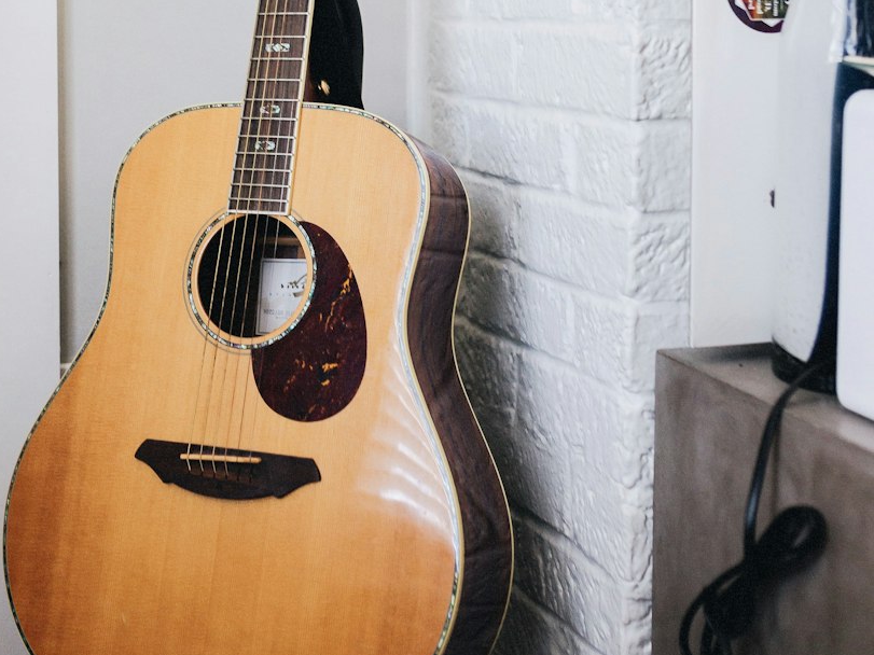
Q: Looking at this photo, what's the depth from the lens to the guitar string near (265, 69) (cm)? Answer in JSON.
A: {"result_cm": 151.8}
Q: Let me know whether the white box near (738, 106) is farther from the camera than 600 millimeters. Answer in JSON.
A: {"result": true}
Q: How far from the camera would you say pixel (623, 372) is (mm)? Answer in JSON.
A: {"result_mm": 1440}
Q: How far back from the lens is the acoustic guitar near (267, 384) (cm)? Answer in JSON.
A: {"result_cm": 144.1}
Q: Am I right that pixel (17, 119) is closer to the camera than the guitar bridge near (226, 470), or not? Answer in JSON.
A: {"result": false}
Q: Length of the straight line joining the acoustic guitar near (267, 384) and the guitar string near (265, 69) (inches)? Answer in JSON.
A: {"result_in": 10.3}
